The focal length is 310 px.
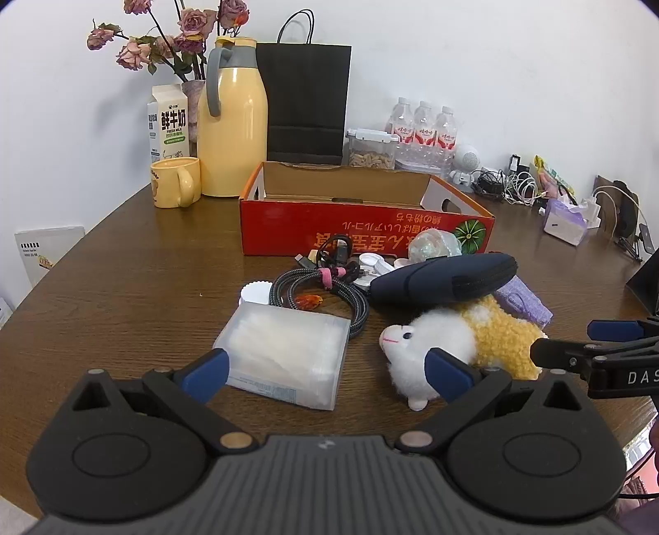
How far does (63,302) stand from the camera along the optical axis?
0.829ft

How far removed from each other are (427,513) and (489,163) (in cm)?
100.0

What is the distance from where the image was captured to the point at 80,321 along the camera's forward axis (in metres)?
0.23

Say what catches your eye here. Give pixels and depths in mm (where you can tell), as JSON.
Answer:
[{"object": "red carton", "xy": [363, 224], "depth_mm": 355}, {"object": "clear box", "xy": [284, 356]}]

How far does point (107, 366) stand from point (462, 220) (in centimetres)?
41.7

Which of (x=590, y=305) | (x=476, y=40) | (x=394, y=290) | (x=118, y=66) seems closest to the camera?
(x=394, y=290)

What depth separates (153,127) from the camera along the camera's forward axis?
0.53 m

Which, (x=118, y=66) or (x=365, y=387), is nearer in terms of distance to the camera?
(x=365, y=387)

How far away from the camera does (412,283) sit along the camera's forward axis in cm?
24.0

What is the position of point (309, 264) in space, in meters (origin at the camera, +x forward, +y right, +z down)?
(0.325, -0.018, -0.011)

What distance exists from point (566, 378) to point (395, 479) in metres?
0.07

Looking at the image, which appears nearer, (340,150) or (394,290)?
(394,290)

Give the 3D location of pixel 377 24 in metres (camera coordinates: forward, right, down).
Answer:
(0.594, 0.128, -0.646)

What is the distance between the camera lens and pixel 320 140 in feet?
2.13

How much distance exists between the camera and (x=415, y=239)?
0.33 m

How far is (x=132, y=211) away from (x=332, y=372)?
0.51 metres

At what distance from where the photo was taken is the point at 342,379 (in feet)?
0.73

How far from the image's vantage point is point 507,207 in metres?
0.71
